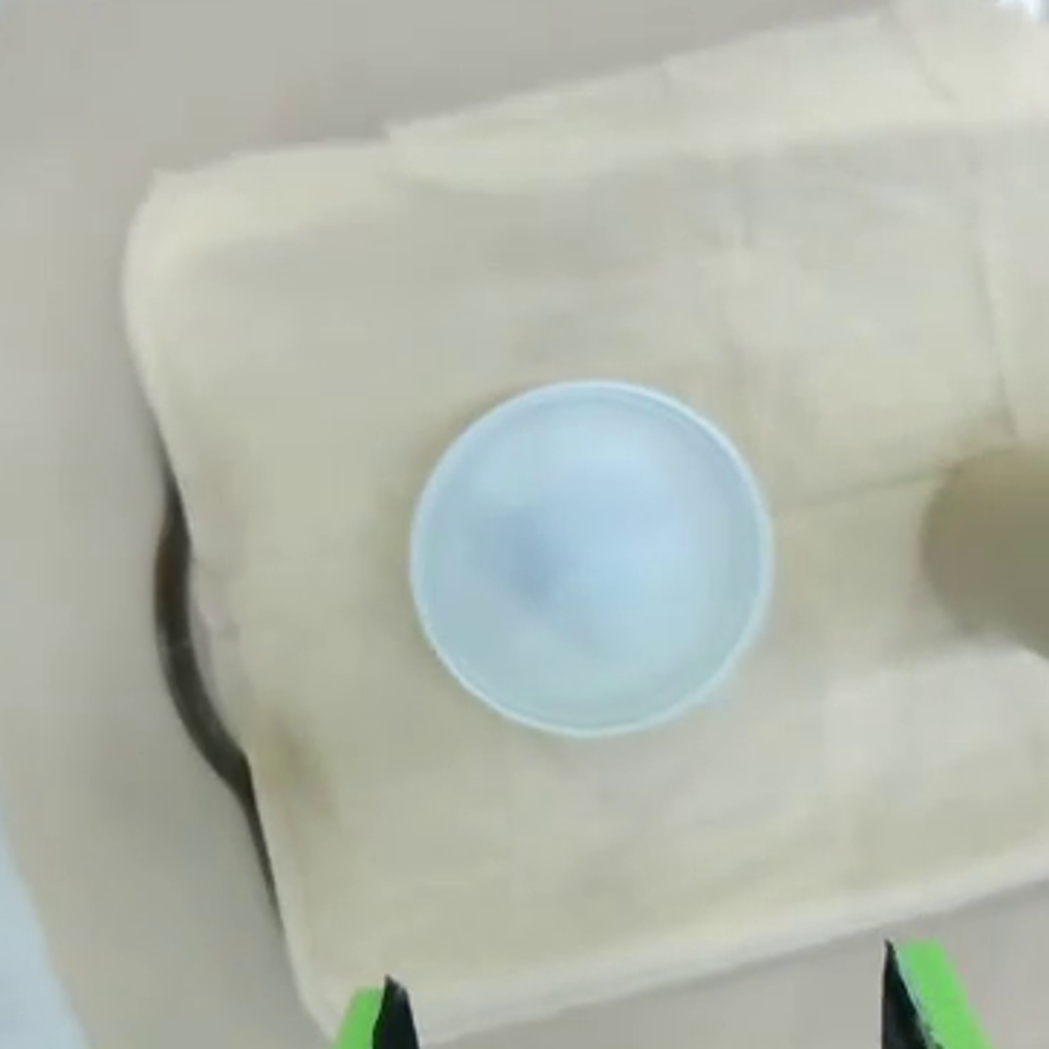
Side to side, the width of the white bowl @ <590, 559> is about 5.0 in.
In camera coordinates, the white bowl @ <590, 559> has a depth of 14.7 in.
